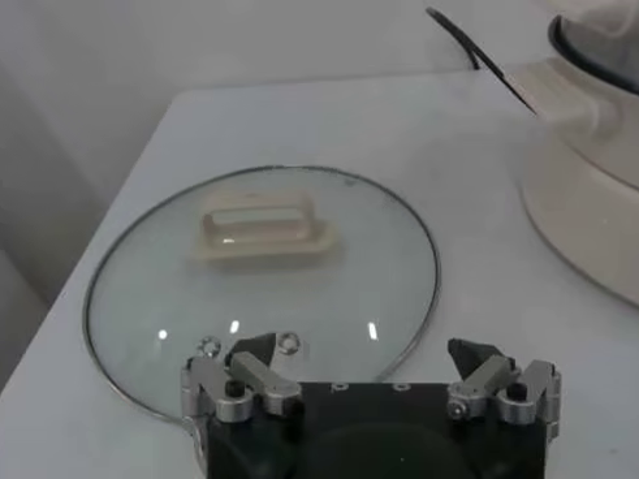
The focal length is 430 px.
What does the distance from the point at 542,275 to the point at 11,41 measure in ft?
2.247

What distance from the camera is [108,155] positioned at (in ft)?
2.244

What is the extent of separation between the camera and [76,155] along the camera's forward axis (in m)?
0.681

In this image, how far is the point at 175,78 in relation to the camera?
24.11 inches

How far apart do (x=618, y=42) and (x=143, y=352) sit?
346 millimetres

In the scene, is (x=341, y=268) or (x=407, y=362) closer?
(x=407, y=362)

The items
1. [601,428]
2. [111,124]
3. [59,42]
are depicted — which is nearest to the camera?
[601,428]

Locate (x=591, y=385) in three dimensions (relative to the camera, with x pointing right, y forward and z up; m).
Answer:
(0.166, 0.251, -0.089)

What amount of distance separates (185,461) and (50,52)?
578mm

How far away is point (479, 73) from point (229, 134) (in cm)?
36.4

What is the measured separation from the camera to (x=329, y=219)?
0.374m

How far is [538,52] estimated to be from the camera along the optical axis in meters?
0.615

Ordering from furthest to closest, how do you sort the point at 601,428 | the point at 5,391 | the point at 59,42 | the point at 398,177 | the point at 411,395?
the point at 59,42 → the point at 398,177 → the point at 5,391 → the point at 601,428 → the point at 411,395

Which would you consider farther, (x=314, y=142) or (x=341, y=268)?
(x=314, y=142)

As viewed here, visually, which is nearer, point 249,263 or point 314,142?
point 249,263

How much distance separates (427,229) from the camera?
1.170 ft

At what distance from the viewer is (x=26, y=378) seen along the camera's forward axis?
293 millimetres

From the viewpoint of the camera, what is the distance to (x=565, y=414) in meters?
0.240

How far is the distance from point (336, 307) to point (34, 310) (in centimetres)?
55.5

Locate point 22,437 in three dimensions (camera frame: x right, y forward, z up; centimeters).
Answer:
(-17.7, 26.2, -11.9)

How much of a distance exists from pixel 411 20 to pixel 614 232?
16.82 inches

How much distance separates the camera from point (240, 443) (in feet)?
0.436

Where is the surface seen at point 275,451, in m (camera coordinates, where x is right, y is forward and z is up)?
(-0.013, 0.128, -0.063)
